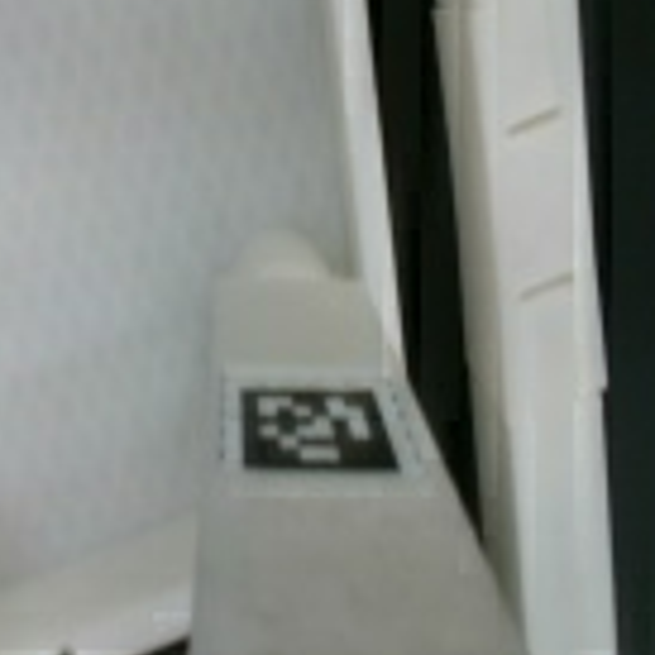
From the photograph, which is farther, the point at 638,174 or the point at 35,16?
the point at 638,174

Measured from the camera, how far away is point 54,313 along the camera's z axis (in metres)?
0.178

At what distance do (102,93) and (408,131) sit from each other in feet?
0.242

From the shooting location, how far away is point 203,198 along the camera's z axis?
0.179m

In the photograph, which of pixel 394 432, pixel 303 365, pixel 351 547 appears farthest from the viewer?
pixel 303 365

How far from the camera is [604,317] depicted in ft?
0.656

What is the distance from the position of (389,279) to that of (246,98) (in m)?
0.044

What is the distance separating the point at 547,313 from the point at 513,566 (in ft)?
0.119

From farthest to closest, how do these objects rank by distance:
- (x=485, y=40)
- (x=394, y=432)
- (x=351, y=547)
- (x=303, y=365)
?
(x=485, y=40), (x=303, y=365), (x=394, y=432), (x=351, y=547)

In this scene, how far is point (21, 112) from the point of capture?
0.171 meters

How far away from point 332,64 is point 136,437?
0.071 meters

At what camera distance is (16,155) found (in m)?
0.172

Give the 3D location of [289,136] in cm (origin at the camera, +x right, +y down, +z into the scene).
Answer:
(-0.9, -2.6, 18.0)

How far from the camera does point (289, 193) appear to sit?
0.598ft

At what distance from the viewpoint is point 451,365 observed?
0.197m

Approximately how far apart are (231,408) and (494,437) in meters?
0.089

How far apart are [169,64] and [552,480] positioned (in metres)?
0.102

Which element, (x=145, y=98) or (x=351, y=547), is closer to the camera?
(x=351, y=547)

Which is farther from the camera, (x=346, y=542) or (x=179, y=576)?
(x=179, y=576)

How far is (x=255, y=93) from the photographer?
0.178 meters

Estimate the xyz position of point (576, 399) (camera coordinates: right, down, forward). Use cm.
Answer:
(5.4, 0.9, 17.0)

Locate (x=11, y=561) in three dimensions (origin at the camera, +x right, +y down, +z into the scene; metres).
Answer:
(-0.079, 0.033, 0.185)

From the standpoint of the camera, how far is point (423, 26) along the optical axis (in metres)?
0.184
